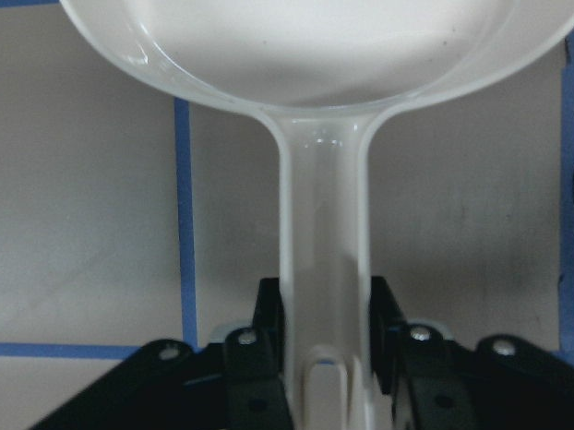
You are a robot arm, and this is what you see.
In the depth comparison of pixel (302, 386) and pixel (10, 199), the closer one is pixel (302, 386).
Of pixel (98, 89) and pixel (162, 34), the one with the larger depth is pixel (98, 89).
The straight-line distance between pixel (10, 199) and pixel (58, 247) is 51 mm.
